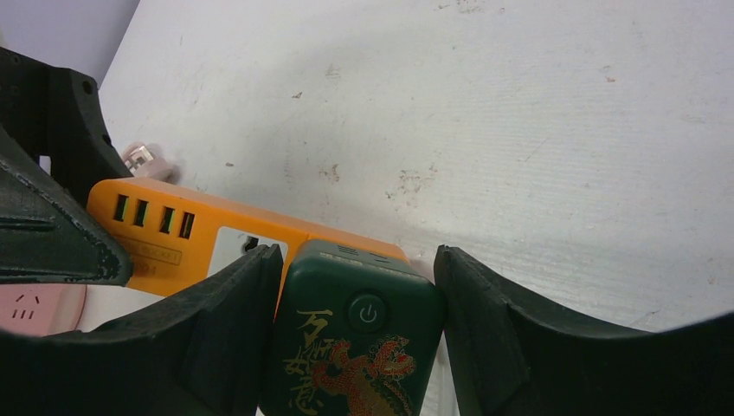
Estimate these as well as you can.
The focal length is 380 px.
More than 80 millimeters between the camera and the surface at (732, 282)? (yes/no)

Yes

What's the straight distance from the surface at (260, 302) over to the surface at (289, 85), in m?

Around 0.273 meters

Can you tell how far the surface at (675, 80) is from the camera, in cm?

Around 19.0 centimeters

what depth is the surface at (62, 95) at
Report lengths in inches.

Around 8.1 inches

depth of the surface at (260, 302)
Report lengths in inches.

Around 4.7 inches

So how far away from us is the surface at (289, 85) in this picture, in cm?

Around 34.9 centimeters

